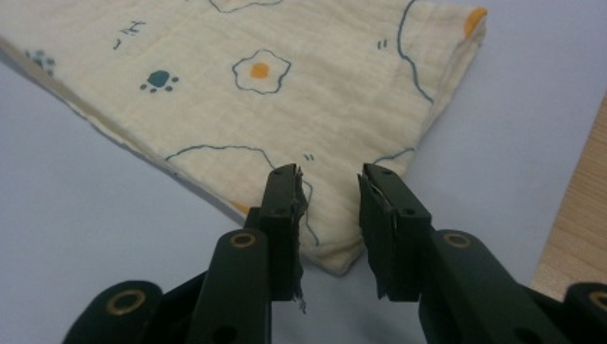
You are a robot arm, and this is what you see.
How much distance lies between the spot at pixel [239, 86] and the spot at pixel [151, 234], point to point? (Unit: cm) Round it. 8cm.
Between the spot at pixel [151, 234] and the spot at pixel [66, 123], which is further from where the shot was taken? The spot at pixel [66, 123].
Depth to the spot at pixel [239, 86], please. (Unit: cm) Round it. 16cm.
